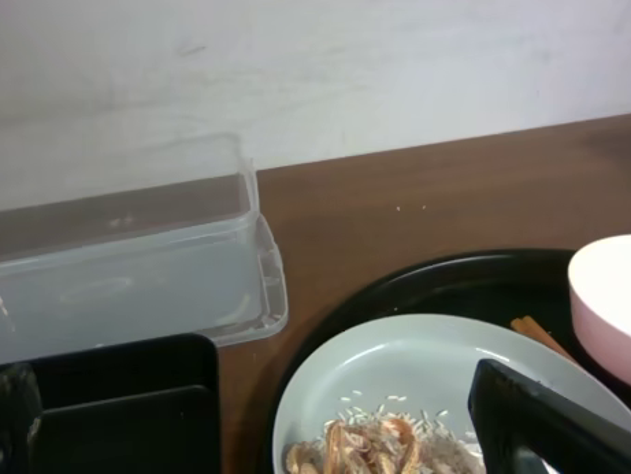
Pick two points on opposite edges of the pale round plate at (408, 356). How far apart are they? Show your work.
Physical span ≈ 7.9 cm
Edges: (452, 317), (462, 438)
Span in pixels = √((462 - 452)² + (438 - 317)²) = 121 px
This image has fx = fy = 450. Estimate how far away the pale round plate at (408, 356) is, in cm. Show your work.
Distance = focal length · physical span / span in pixels = 450 · 7.9 / 121 = 29.4 cm
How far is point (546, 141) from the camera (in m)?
0.577
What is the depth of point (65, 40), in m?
0.525
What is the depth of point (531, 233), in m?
0.412
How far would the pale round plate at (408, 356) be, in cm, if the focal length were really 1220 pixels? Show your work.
Distance = focal length · physical span / span in pixels = 1220 · 7.9 / 121 = 79.7 cm
